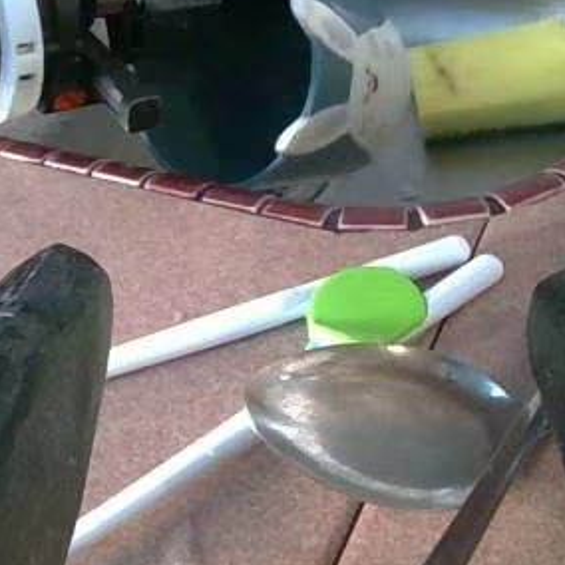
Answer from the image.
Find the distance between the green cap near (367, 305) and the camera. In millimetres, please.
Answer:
177 millimetres.
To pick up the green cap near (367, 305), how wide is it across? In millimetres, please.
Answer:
26 millimetres.
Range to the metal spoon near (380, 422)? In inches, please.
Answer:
6 inches.
